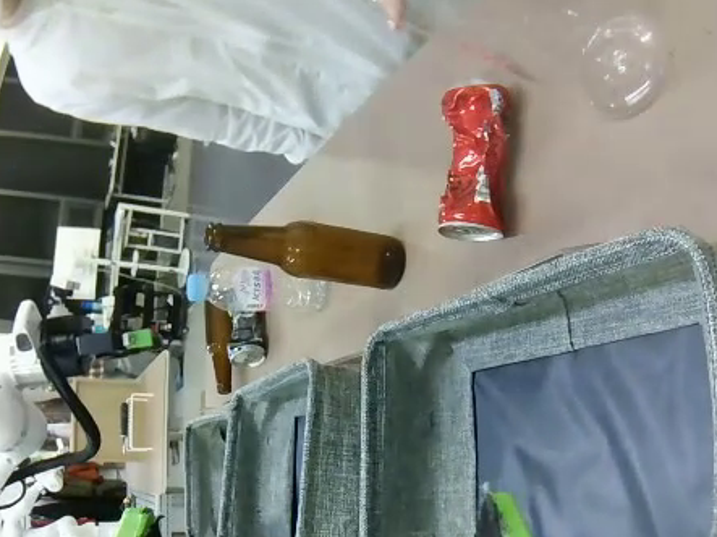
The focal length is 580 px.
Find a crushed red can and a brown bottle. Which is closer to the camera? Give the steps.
Crushed red can: pixel (473, 107), depth ≈ 41.4 cm
Brown bottle: pixel (311, 249), depth ≈ 51.9 cm
Depths: 41.4 < 51.9
Answer: crushed red can
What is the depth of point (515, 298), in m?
0.324
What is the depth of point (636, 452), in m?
0.304
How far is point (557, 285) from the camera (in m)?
0.298
